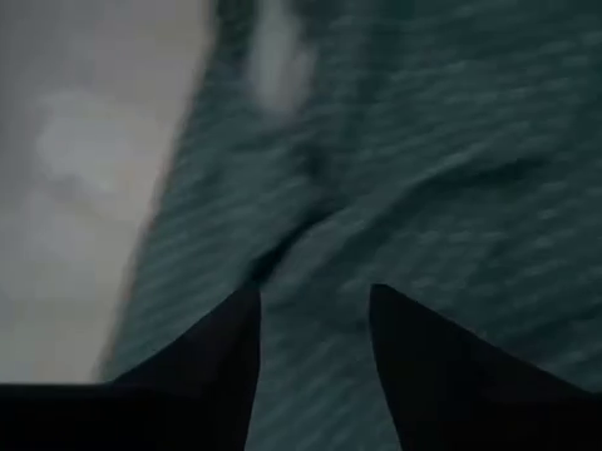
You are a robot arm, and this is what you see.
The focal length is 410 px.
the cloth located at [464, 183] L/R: right
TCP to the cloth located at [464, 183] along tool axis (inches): 2.0
